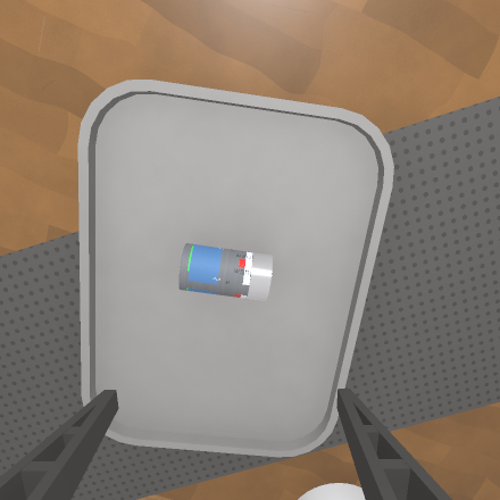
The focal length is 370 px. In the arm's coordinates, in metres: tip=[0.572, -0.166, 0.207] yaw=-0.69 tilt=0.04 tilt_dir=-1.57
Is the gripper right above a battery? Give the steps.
Battery: pixel (225, 272)
Where the gripper would land: (236, 282)
Gap right in the picture ~ -0.008 m
Gap up in the picture ~ 0.006 m
Picture right, in the arm's axes = (cos(yaw), sin(yaw)) = (cos(-0.69), sin(-0.69)) = (0.771, -0.637)
Picture up, in the arm's axes = (-sin(yaw), cos(yaw)) = (0.637, 0.771)
Move = gap right * picture right + gap up * picture up = -0.008 * (0.771, -0.637) + 0.006 * (0.637, 0.771) = (-0.002, 0.010) m
Goal = tip + move = (0.572, -0.166) + (-0.002, 0.010) = (0.570, -0.156) m
Length of the move = sqrt((-0.002)**2 + 0.010**2) = 0.010 m
Lined up (within 0.02 m)? 0.010 < 0.02, so yes
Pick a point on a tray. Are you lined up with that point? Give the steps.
Tray: pixel (232, 198)
Where the gripper would land: (236, 282)
Gap right in the picture ~ -0.004 m
Gap up in the picture ~ 0.051 m
Picture right, in the arm's axes = (cos(yaw), sin(yaw)) = (cos(-0.69), sin(-0.69)) = (0.771, -0.637)
Picture up, in the arm's axes = (-sin(yaw), cos(yaw)) = (0.637, 0.771)
Move = gap right * picture right + gap up * picture up = -0.004 * (0.771, -0.637) + 0.051 * (0.637, 0.771) = (0.029, 0.042) m
Goal = tip + move = (0.572, -0.166) + (0.029, 0.042) = (0.601, -0.124) m
Length of the move = sqrt(0.029**2 + 0.042**2) = 0.051 m
Lined up (within 0.02 m)? 0.051 >= 0.02, so no
